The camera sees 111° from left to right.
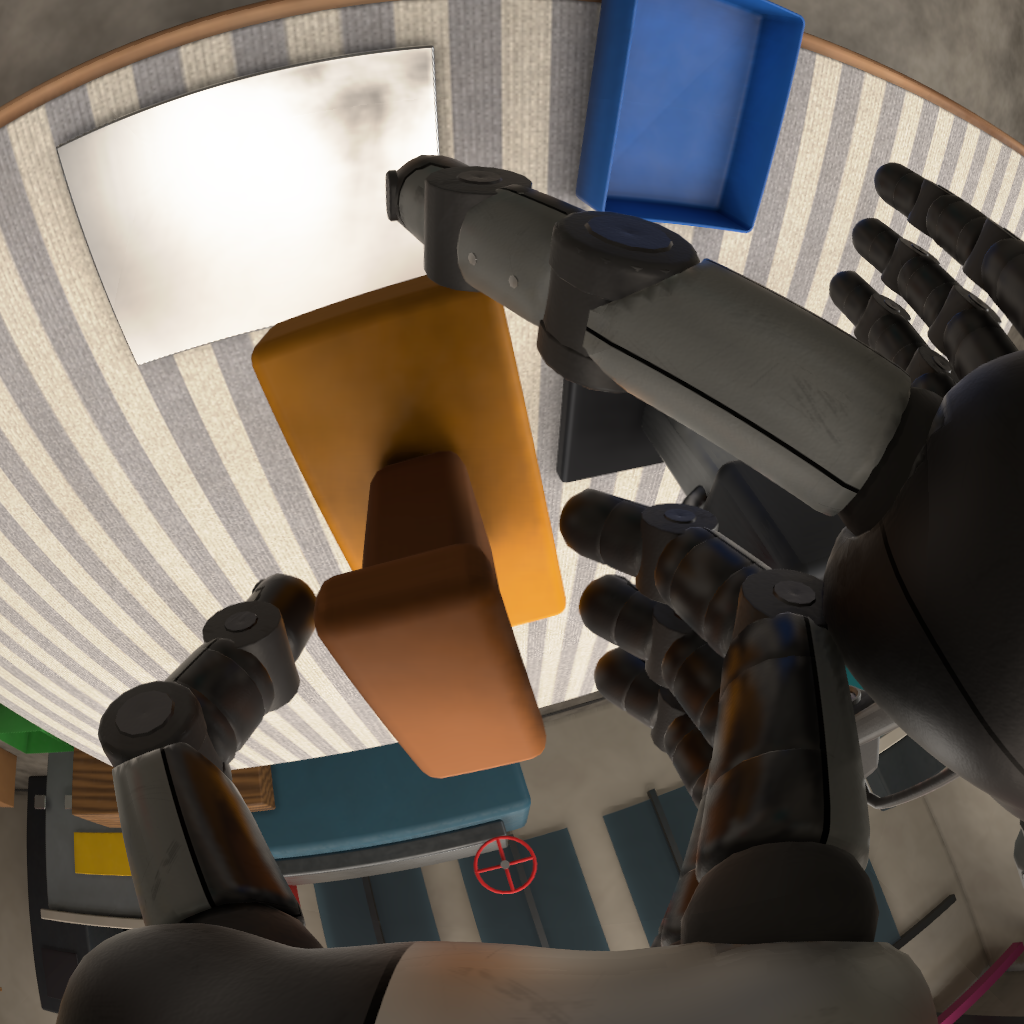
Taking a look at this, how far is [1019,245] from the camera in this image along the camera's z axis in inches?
2.88

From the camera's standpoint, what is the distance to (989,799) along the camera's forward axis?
2.731 meters

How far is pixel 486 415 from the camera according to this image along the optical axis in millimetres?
146

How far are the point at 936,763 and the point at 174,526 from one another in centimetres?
373.1

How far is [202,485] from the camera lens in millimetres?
528

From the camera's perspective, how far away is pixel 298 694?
3.157ft

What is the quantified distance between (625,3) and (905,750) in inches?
139.26

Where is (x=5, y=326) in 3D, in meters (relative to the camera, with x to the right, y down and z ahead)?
(-0.467, -0.171, 0.308)

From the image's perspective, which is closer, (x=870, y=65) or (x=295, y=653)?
(x=295, y=653)

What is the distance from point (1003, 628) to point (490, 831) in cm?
256.4

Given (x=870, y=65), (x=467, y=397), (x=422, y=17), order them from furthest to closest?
(x=870, y=65) > (x=422, y=17) > (x=467, y=397)

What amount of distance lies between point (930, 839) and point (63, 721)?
20.156 feet

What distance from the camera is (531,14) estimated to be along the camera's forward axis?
0.908 ft

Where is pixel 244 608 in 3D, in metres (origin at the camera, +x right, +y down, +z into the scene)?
(-0.063, 0.023, 0.112)

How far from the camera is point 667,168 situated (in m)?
0.401

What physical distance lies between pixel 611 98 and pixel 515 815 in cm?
260.0

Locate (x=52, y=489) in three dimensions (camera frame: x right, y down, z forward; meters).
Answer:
(-0.532, -0.026, 0.452)

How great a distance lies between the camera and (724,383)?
0.198 feet

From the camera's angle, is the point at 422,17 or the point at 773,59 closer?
the point at 422,17

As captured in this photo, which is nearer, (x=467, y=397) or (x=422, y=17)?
(x=467, y=397)

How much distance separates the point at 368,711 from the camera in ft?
3.632

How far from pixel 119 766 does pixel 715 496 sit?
468 mm

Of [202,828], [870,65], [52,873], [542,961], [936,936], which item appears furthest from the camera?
[936,936]
